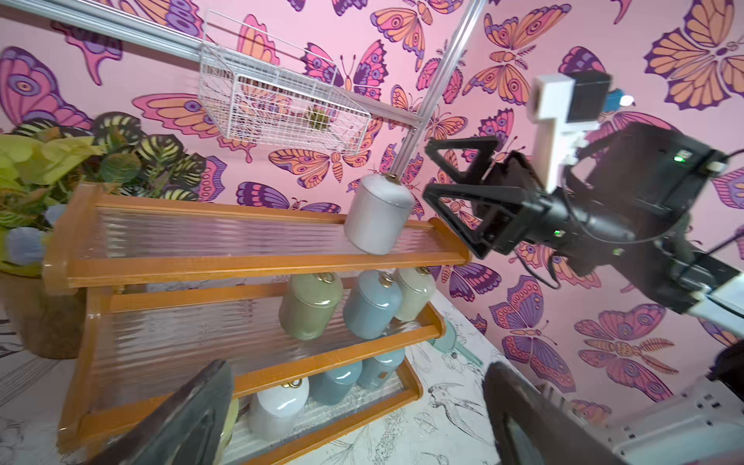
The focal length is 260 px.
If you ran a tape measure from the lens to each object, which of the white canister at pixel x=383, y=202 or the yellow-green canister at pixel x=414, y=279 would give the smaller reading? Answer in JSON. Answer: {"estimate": "the white canister"}
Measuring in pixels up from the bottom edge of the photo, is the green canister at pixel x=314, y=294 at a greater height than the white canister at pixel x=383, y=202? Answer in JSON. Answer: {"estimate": "no"}
